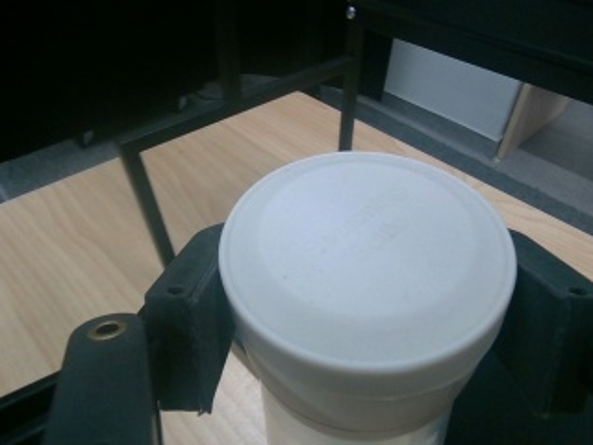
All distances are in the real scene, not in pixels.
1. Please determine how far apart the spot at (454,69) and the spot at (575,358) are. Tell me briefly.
Roughly 67.3 in.
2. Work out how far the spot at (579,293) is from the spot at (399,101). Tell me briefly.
Somewhere around 74.9 in.
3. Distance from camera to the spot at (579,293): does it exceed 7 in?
No.
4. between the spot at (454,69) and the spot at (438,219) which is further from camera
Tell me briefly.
I'd go with the spot at (454,69).
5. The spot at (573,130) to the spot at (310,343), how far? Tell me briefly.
Approximately 85.2 in.
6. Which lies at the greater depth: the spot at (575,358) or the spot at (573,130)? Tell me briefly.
The spot at (573,130), it's more distant.
